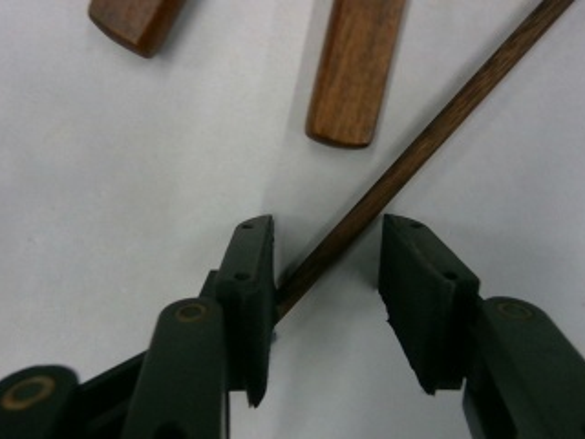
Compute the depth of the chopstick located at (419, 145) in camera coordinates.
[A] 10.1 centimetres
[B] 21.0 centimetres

[A] 10.1 centimetres

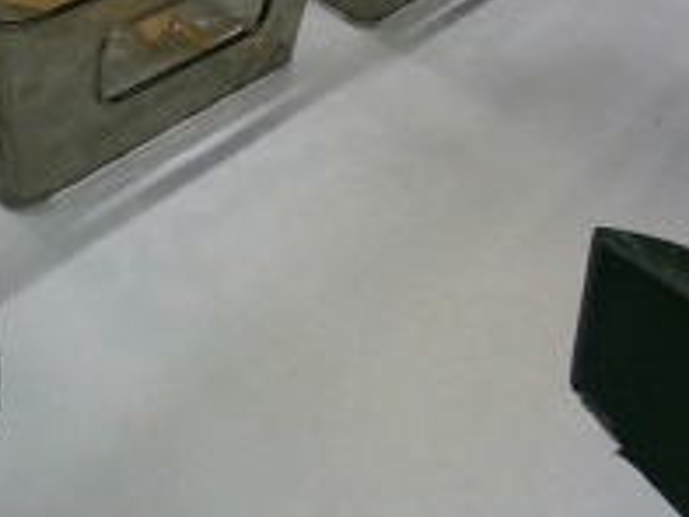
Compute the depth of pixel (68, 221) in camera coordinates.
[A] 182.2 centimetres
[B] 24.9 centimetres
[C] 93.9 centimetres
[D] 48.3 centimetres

[B] 24.9 centimetres

